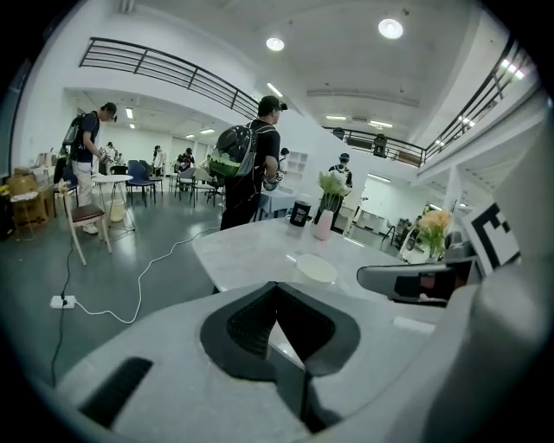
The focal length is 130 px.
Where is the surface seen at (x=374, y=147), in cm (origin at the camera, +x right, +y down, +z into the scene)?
(352.4, -256.3, 378.3)

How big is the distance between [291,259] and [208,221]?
7.024ft

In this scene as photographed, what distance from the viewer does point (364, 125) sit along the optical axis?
13.937ft

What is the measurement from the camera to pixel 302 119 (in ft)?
11.57

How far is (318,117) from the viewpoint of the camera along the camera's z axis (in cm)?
516.6

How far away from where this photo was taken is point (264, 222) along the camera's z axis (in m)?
0.57

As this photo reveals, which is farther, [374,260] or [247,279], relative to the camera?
[374,260]

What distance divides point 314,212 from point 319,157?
158.4cm

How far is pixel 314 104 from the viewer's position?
4867mm

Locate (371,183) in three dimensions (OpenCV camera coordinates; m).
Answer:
(3.660, -1.321, 4.361)

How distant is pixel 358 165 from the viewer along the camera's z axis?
309.1 cm

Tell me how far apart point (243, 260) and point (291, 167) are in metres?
3.95

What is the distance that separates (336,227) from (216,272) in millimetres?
3588

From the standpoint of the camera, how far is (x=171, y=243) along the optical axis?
4.269ft

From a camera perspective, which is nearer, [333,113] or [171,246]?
[171,246]

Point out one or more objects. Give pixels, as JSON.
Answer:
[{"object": "cup", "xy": [316, 268]}]

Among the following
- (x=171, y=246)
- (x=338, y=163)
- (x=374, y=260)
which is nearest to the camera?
(x=374, y=260)

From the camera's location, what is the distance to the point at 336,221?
3302 mm
